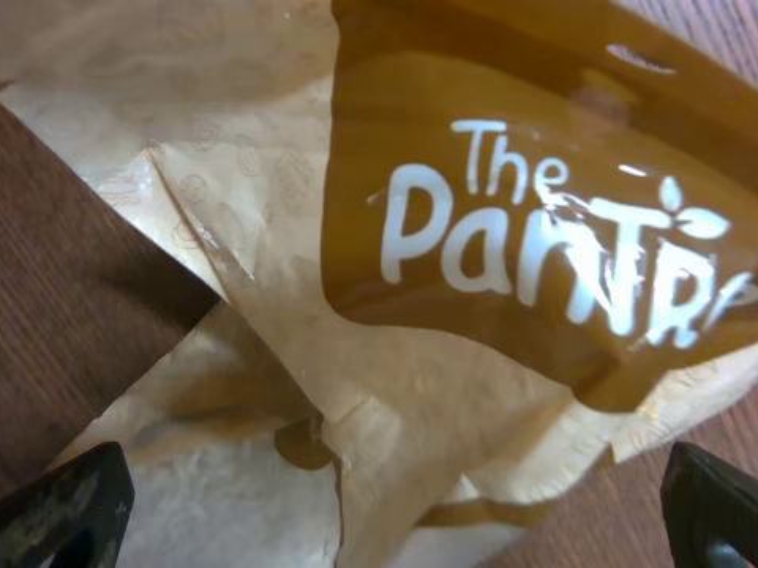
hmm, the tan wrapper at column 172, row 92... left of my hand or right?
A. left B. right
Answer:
A
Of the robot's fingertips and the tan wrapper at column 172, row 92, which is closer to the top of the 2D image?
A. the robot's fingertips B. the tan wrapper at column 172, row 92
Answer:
B
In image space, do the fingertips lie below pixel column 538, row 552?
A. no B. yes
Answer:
A
